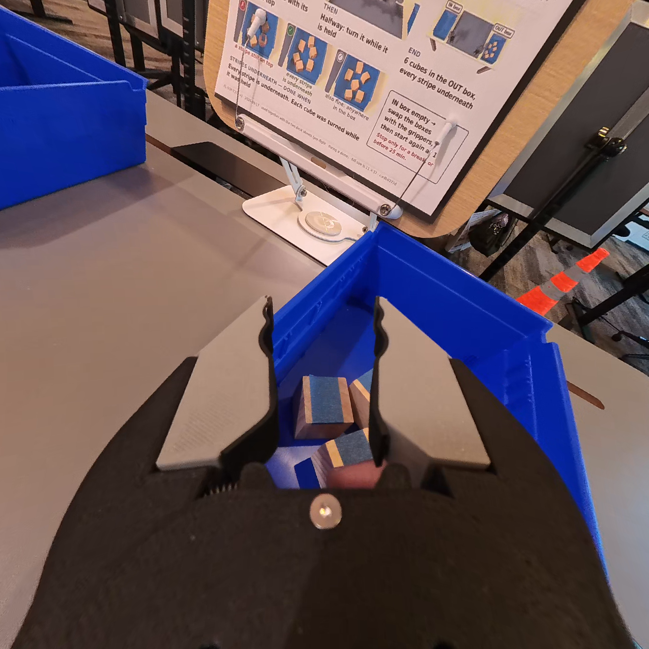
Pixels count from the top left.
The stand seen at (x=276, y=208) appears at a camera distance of 443 millimeters.
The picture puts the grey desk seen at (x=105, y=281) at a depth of 264 millimeters.
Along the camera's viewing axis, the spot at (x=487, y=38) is 214 millimeters out.
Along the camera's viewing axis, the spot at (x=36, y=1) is 2657 millimeters out.
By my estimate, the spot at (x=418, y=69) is 238 millimeters from the camera.
